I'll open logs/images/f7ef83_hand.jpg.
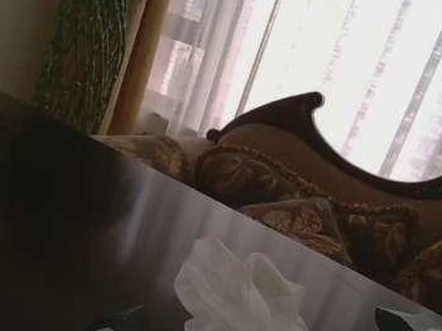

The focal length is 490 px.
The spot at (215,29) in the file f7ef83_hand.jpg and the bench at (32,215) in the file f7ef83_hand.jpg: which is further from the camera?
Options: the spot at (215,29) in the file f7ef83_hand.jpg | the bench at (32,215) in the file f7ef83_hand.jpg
the spot at (215,29) in the file f7ef83_hand.jpg
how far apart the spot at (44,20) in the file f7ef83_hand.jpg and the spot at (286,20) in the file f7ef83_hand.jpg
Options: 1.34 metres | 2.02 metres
1.34 metres
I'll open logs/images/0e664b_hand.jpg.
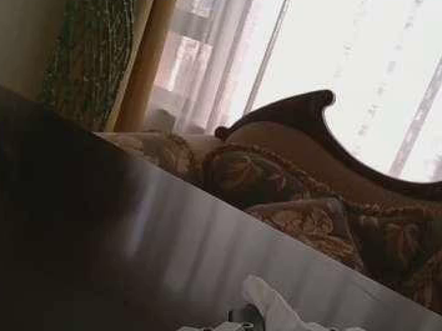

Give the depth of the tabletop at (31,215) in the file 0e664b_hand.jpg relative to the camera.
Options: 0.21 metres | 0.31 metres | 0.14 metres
0.31 metres
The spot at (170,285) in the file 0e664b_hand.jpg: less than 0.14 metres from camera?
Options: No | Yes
No
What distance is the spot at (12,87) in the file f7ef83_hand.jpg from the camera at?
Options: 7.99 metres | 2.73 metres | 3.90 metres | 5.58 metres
2.73 metres
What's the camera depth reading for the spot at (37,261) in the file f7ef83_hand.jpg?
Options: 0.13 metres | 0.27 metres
0.27 metres
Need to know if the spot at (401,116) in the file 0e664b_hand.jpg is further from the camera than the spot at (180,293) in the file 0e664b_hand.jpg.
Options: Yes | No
Yes
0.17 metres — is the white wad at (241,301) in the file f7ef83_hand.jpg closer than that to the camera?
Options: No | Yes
No
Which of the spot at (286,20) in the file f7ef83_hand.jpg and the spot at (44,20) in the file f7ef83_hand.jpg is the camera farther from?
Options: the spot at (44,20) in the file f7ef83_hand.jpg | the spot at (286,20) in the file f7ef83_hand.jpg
the spot at (44,20) in the file f7ef83_hand.jpg
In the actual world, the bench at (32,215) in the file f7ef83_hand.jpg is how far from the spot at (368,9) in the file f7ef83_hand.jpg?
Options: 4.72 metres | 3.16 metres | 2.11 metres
2.11 metres
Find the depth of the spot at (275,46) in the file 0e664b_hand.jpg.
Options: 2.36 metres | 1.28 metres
2.36 metres
